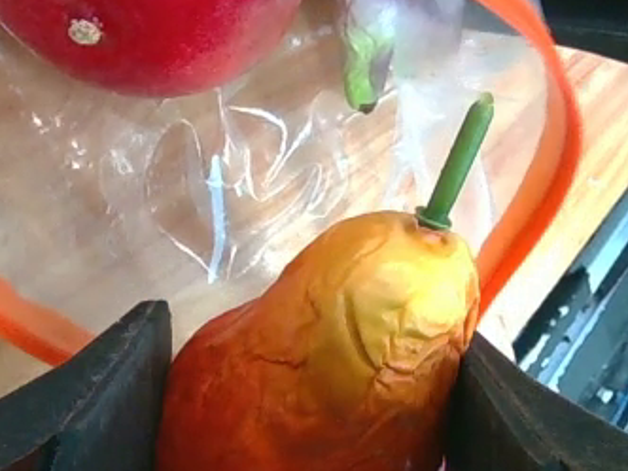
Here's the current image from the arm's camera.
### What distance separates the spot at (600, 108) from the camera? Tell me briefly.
The camera is separated from the spot at (600, 108) by 34.0 cm.

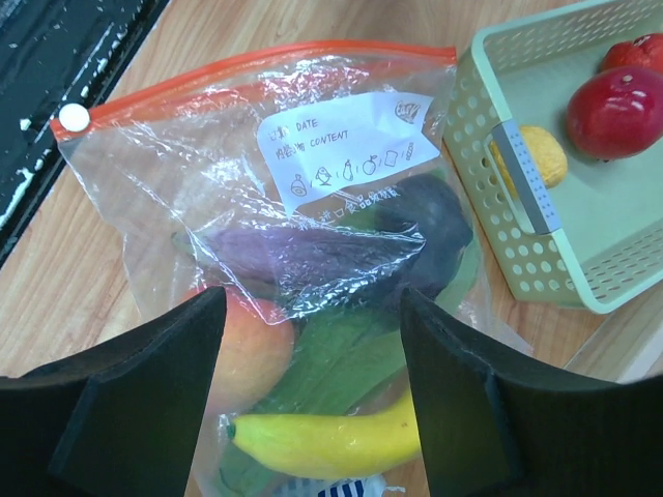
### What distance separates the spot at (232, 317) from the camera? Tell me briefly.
The camera is separated from the spot at (232, 317) by 21.6 cm.

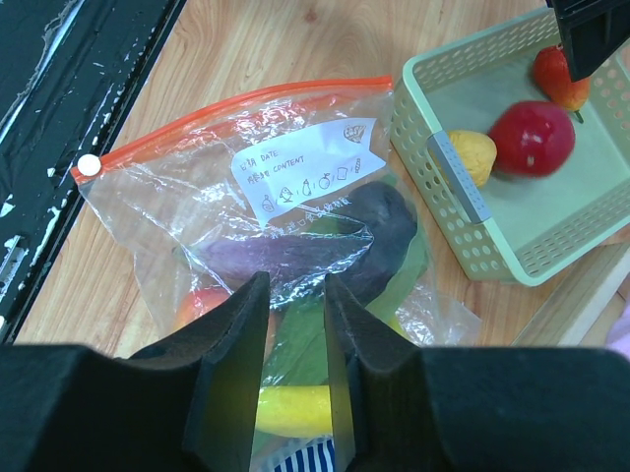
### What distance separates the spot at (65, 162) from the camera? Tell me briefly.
The camera is separated from the spot at (65, 162) by 31.5 cm.

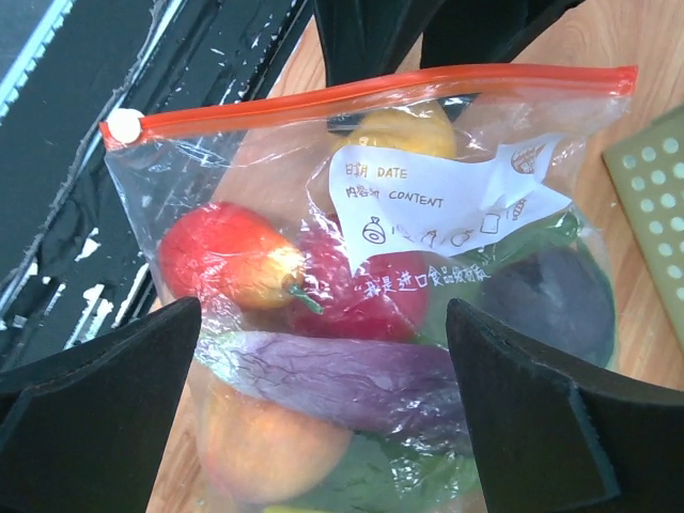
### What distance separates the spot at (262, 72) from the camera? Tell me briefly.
The camera is separated from the spot at (262, 72) by 26.5 cm.

